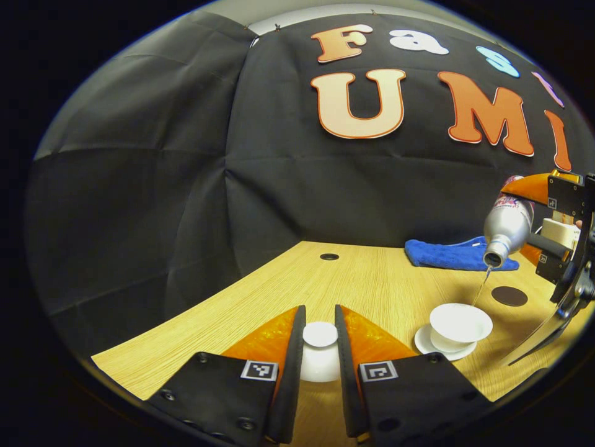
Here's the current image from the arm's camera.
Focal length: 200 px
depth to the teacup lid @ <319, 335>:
10.2 cm
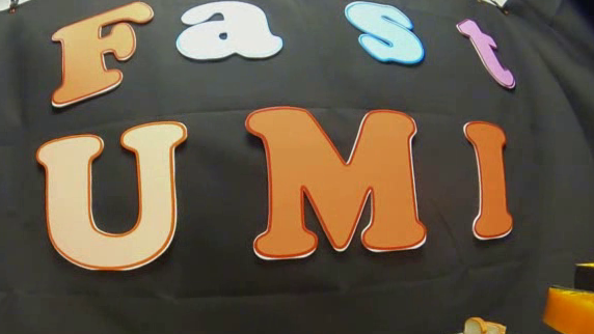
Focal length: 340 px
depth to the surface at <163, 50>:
71.6 cm
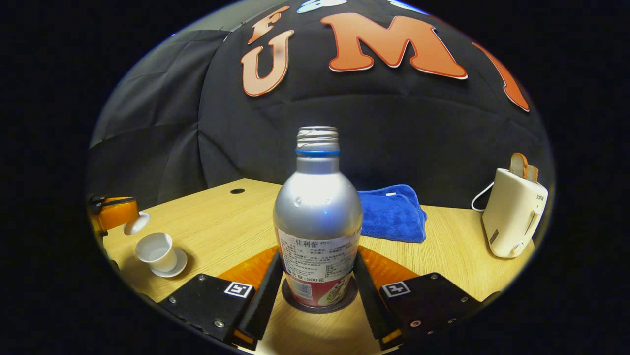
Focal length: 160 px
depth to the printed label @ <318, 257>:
8.6 cm
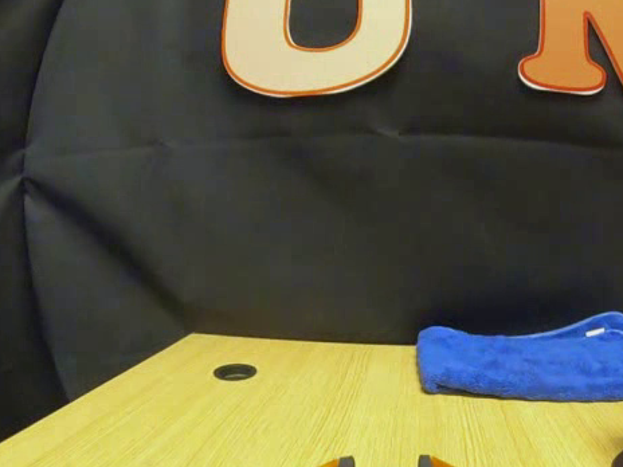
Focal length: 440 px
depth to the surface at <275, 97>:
57.4 cm
